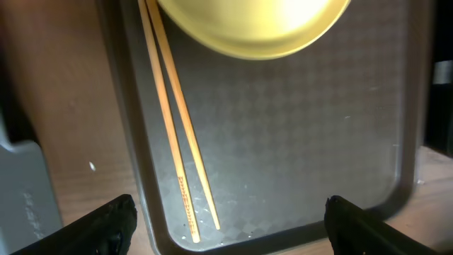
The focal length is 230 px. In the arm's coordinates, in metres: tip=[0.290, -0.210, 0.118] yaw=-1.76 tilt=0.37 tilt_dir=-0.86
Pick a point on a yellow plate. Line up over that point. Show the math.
Yellow plate: at (253, 29)
Where the gripper would land: (196, 141)
Gap right in the picture ≈ 0.052 m
Gap up in the picture ≈ 0.102 m
Picture right, in the arm's axes = (cos(yaw), sin(yaw)) = (cos(-1.76), sin(-1.76)) = (-0.188, -0.982)
Picture up, in the arm's axes = (-sin(yaw), cos(yaw)) = (0.982, -0.188)
Move = gap right × picture right + gap up × picture up = 0.052 × (-0.188, -0.982) + 0.102 × (0.982, -0.188) = (0.090, -0.070) m
New position = tip + move = (0.290, -0.210) + (0.090, -0.070) = (0.380, -0.280) m
Length of the move = √(0.090² + (-0.070)²) = 0.114 m
Lined up already (within 0.02 m)? 0.114 ≥ 0.02, so no
